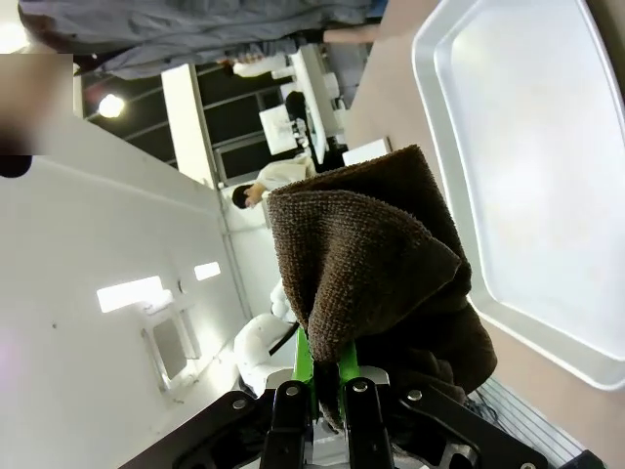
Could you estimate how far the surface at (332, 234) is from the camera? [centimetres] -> 12
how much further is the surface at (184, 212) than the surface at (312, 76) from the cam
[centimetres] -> 276
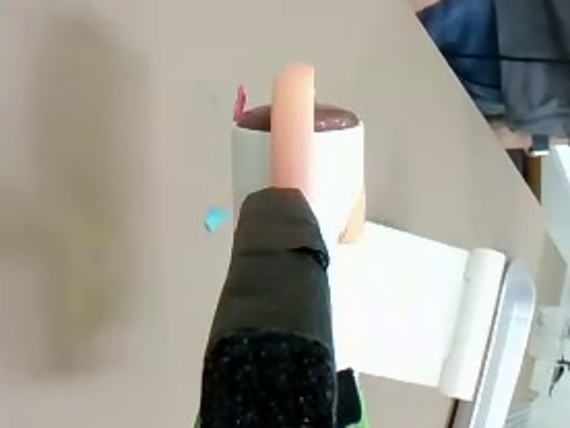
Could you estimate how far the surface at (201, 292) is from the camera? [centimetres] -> 35
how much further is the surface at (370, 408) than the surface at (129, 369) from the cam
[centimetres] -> 30
